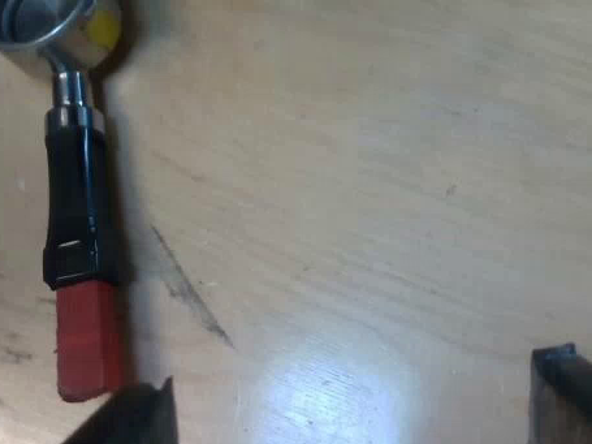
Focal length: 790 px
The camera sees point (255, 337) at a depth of 336 millimeters.
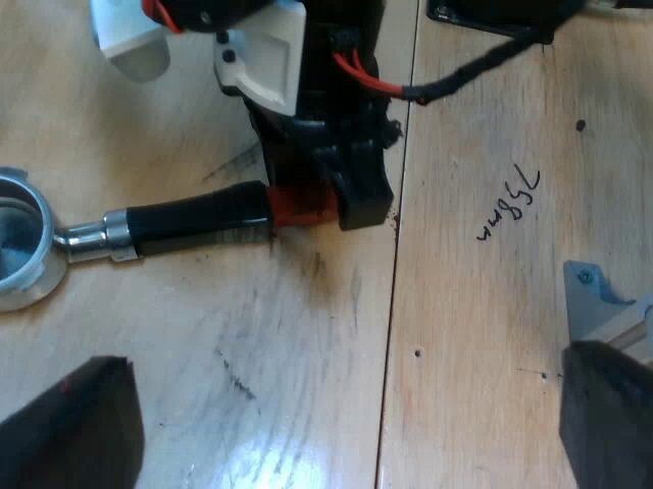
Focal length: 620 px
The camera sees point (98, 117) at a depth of 363 millimeters.
